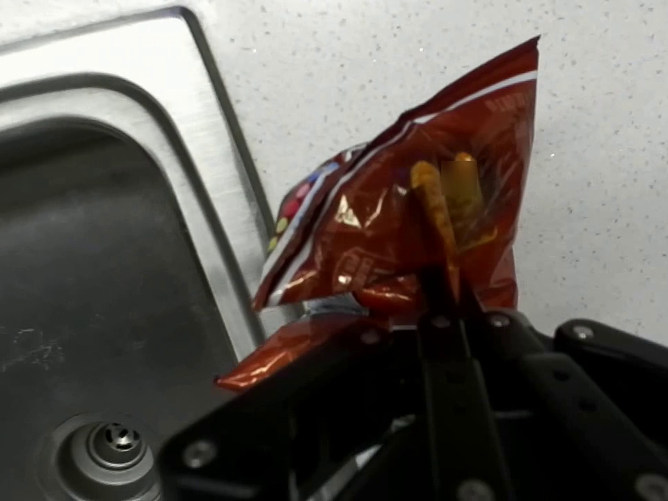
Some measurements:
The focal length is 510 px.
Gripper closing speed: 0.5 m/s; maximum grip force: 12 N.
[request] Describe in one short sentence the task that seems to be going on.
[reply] The gripper seems to be handling a packet on a counter beside a sink.
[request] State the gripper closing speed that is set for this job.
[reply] 0.5 m/s
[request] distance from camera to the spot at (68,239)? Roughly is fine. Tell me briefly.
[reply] It's 0.42 meters away.
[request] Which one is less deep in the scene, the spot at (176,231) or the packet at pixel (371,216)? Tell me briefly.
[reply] The packet at pixel (371,216) sits closer.
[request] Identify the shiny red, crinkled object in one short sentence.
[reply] It is a plastic packet, like a snack or candy wrapper.
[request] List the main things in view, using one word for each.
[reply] packet, sink, drain, counter, gripper
